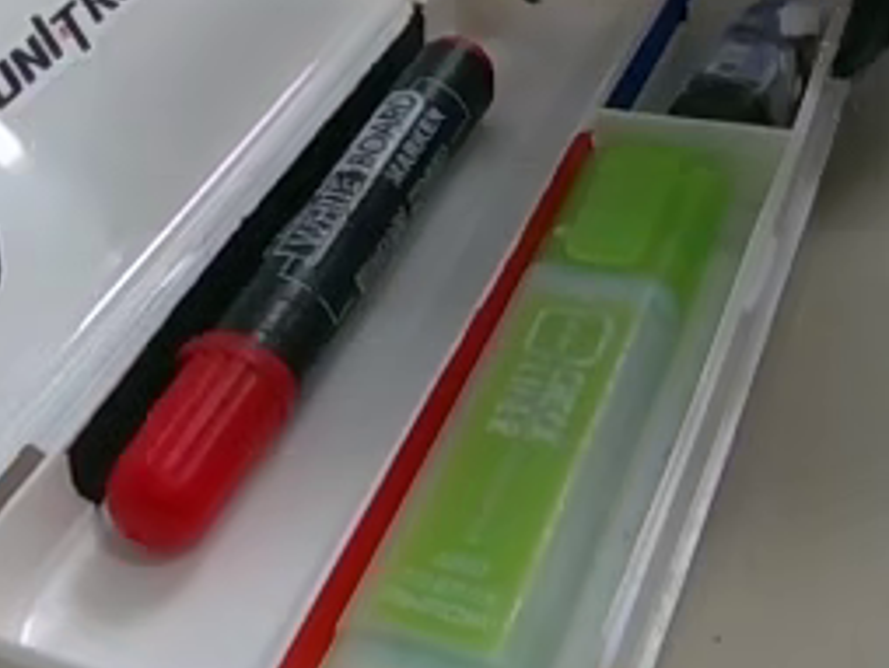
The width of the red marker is 0.016 m.
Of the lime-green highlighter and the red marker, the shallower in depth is the lime-green highlighter.
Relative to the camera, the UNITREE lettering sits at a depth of 0.243 m.
